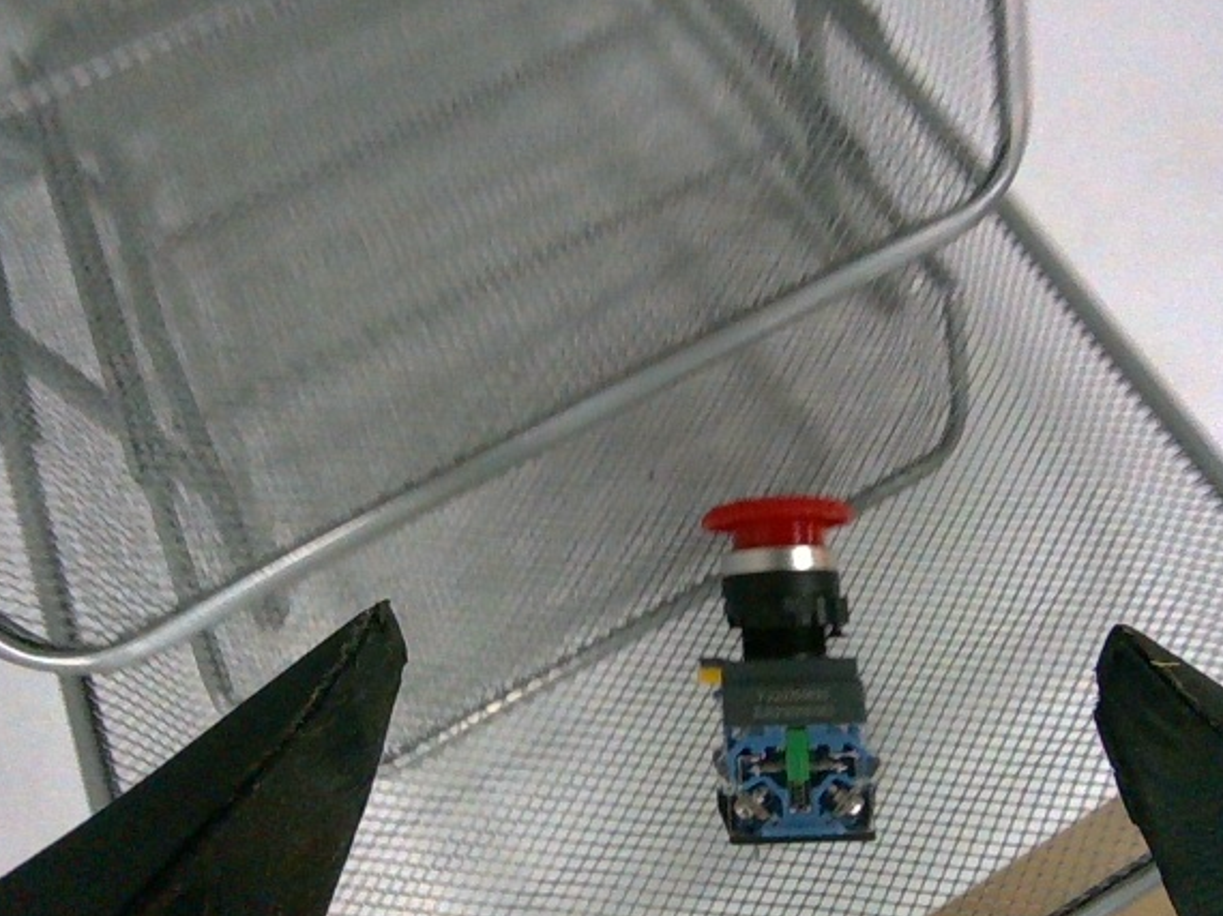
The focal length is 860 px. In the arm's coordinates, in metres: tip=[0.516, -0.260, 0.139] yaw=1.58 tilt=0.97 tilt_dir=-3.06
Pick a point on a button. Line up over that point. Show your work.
Button: pixel (788, 708)
Going straight down, the gripper lands at: (733, 726)
Gap right in the image ≈ 0.013 m
Gap up in the image ≈ 0.004 m
Image right, in the arm's axes = (cos(yaw), sin(yaw)) = (cos(1.58), sin(1.58)) = (-0.009, 1.000)
Image up, in the arm's axes = (-sin(yaw), cos(yaw)) = (-1.000, -0.009)
Move = gap right · image right + gap up · image up = 0.013 · (-0.009, 1.000) + 0.004 · (-1.000, -0.009) = (-0.004, 0.013) m
Goal = tip + move = (0.516, -0.260) + (-0.004, 0.013) = (0.512, -0.247) m
Distance to move = √((-0.004)² + 0.013²) = 0.014 m
Lined up before moving (within 0.02 m)? 0.014 < 0.02, so yes
